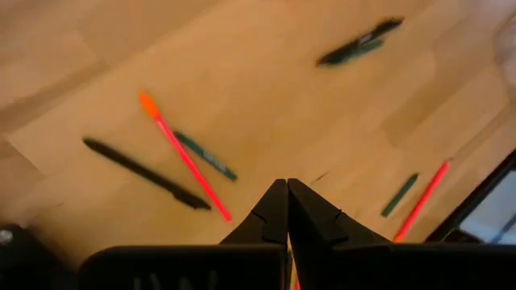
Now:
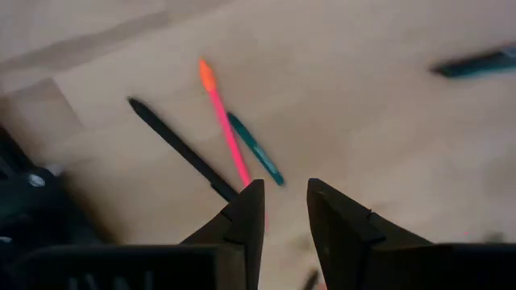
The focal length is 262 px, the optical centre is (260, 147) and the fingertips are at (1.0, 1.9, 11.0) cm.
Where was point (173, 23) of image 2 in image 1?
[111, 68]
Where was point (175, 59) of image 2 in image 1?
[118, 96]
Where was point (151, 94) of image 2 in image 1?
[101, 131]
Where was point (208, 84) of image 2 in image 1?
[151, 111]
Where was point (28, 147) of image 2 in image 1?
out of view
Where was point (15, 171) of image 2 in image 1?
out of view
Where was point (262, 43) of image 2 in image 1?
[188, 70]
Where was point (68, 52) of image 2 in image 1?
[15, 114]
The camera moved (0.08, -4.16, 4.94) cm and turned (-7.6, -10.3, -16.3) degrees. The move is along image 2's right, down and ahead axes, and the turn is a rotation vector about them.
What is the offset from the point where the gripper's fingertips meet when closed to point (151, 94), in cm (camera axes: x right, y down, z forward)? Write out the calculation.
Match in image 1: (101, 131)
Lens distortion: small
With the camera's turn undone = (101, 131) rotated by (7.6, 10.3, 16.3) degrees = (171, 63)
Parallax in y = 63 - 94 = -31 px
Pixels from centre = 63 - 147 = -84 px
Depth = (focal length · move down - pixels from centre · move ahead) / parallax = (262 · (-4.16) - (-84) · 4.94) / (-31) = (-1089.92 - (-414.96)) / (-31) = -674.96 / (-31) = 21.8 cm
Right of the camera ≈ -9.2 cm
Down from the camera ≈ -4.5 cm
Offset = (right, down, depth) - fingertips = (-9.2, -4.5, 21.8) - (1.0, 1.9, 11.0) = (-10.2, -6.4, 10.8) cm
Between the fingers? no
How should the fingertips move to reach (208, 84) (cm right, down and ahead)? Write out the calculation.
Match in image 1: (151, 111)
Lens distortion: small
With the camera's turn undone = (151, 111) rotated by (7.6, 10.3, 16.3) degrees = (218, 56)
Parallax in y = 56 - 84 = -28 px
Pixels from centre = 56 - 147 = -91 px
Depth = (focal length · move down - pixels from centre · move ahead) / parallax = (262 · (-4.16) - (-91) · 4.94) / (-28) = (-1089.92 - (-449.54)) / (-28) = -640.38 / (-28) = 22.9 cm
Right of the camera = (x - centre x) · depth / focal length = (208 - 260) · 22.9 / 262 = -4.5 cm
Down from the camera = (y - centre y) · depth / focal length = (84 - 147) · 22.9 / 262 = -5.5 cm
Offset = (right, down, depth) - fingertips = (-4.5, -5.5, 22.9) - (1.0, 1.9, 11.0) = (-5.5, -7.4, 11.9) cm
Between the fingers? no
